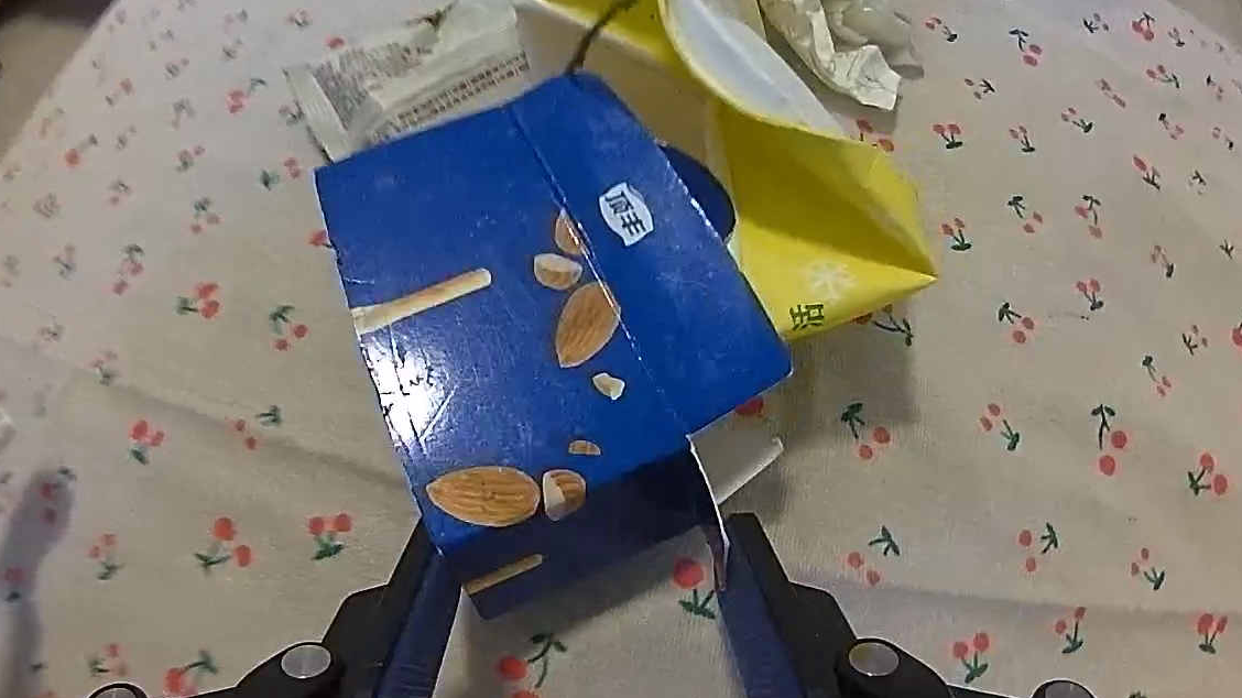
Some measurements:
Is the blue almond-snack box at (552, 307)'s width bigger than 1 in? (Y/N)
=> Y
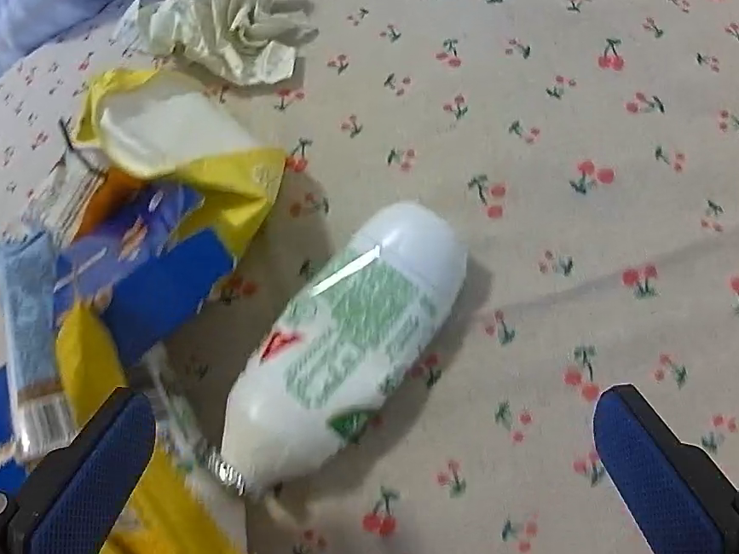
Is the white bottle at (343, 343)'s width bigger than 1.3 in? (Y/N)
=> Y
